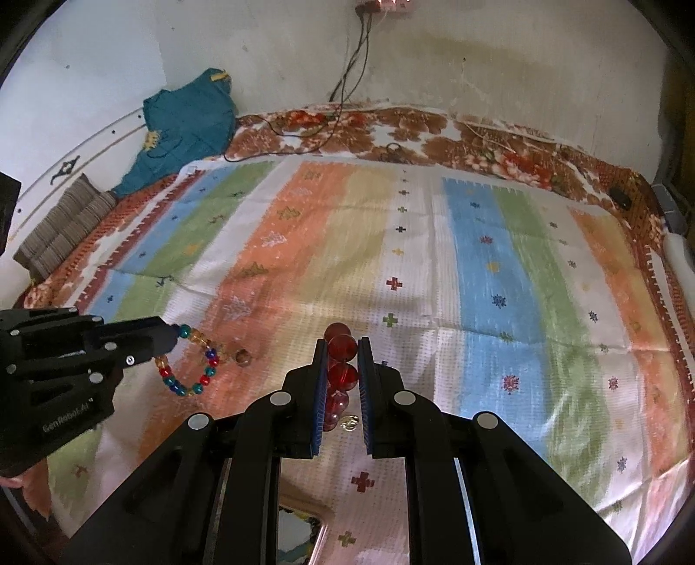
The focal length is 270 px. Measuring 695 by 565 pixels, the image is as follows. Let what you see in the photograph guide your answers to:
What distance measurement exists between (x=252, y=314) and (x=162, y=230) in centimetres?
33.3

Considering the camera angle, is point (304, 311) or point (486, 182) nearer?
point (304, 311)

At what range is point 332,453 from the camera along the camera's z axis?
0.205m

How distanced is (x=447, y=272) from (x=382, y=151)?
1.391ft

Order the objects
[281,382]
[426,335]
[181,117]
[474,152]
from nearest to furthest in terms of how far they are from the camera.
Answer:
[281,382] → [426,335] → [474,152] → [181,117]

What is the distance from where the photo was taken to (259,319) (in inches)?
12.06

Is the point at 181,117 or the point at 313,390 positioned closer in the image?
the point at 313,390

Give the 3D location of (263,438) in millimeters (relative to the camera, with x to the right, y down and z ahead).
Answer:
(-22, 41, 60)

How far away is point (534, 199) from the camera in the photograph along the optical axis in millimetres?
481

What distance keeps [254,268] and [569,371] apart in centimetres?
44.0

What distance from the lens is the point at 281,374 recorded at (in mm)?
260

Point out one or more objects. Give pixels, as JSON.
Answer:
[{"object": "red bead bracelet", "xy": [342, 348]}]

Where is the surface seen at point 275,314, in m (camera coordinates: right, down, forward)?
(-0.086, 0.036, 0.311)

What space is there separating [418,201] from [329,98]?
1.972 feet

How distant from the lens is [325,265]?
1.173ft

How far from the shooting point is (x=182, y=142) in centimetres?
63.6

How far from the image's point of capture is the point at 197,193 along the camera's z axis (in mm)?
536

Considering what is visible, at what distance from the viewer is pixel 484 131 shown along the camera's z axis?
2.029 ft
